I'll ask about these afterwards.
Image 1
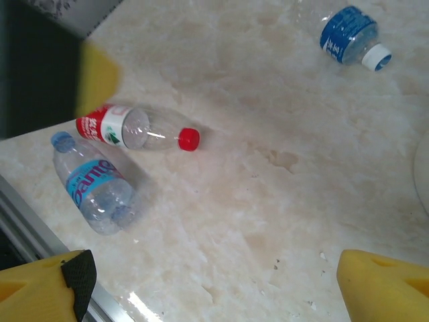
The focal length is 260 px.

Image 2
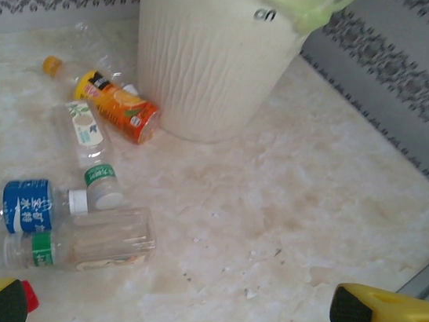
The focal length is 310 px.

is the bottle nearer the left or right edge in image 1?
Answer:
left
